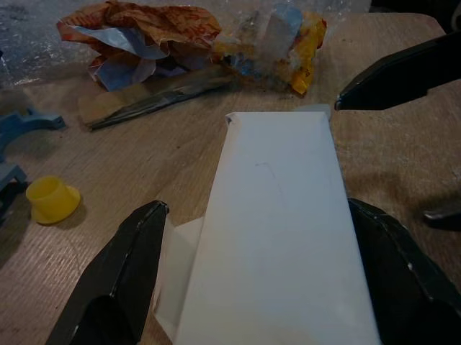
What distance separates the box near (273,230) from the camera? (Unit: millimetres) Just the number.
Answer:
84
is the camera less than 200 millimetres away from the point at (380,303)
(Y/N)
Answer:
Y
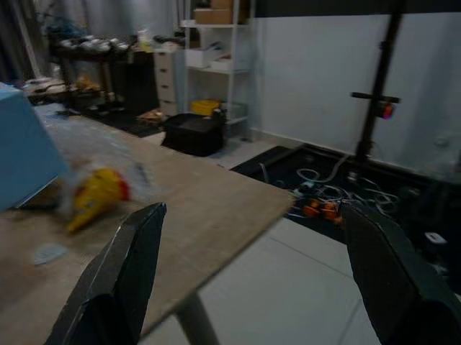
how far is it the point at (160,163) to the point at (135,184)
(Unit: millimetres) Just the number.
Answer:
121
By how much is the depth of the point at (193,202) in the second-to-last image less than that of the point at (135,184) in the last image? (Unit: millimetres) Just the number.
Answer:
177
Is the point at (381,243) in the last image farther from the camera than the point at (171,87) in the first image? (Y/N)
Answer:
N
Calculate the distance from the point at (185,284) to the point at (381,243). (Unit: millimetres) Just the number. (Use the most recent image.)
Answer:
206
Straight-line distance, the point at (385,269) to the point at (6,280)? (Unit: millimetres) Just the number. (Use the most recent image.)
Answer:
307
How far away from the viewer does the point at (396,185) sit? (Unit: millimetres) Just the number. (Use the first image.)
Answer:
184
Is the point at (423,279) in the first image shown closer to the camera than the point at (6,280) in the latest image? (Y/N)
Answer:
Y
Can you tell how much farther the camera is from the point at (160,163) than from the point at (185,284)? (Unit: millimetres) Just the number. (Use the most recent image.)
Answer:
226
